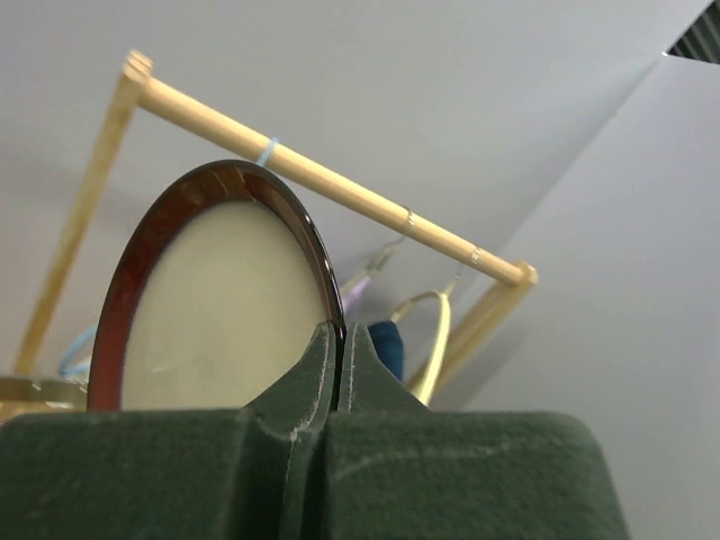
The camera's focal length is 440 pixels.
Input: What's the depth of the point at [609, 402] in this frame?
Output: roughly 573 millimeters
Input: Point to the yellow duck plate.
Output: not in view
